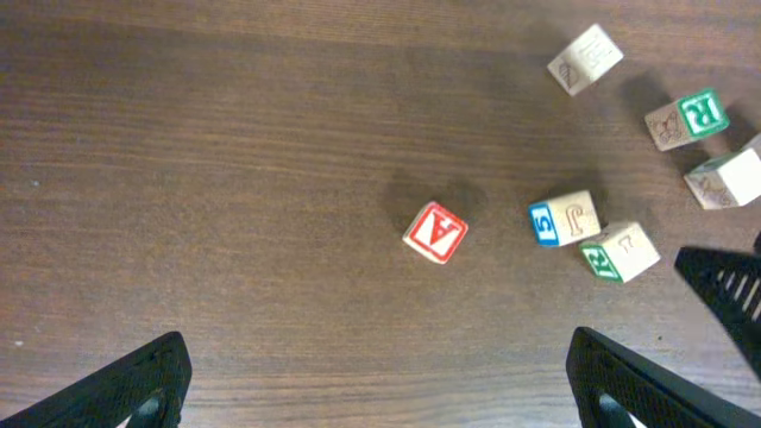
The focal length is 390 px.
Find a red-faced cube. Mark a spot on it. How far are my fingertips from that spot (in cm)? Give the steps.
Where the fingertips would meet: at (377, 351), depth ≈ 9.5 cm
Red-faced cube: at (434, 233), depth ≈ 25.0 cm
Ahead = object depth - fingertip depth = 25.0 - 9.5 = 15.5 cm
Right of the fingertips ≈ 3.5 cm
Down from the fingertips ≈ -2.2 cm
Straight-line distance = √(ahead² + right² + down²) = √(15.5² + 3.5² + (-2.2)²) = 16.0 cm
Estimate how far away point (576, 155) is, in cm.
29.4
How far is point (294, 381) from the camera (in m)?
0.266
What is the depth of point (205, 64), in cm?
28.3
